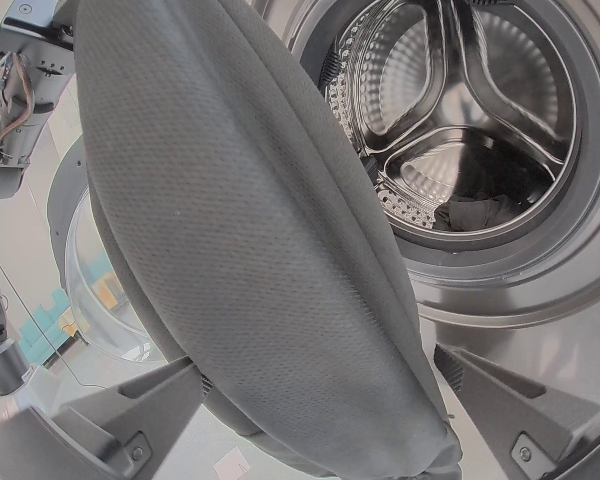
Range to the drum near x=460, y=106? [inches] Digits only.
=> 11.6
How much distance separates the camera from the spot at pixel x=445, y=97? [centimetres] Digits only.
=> 30.3
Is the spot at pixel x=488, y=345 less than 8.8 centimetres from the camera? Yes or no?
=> no
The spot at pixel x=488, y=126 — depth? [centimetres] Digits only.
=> 27.8
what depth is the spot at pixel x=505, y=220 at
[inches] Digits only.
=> 9.1
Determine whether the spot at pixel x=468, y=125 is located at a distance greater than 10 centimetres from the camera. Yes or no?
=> yes
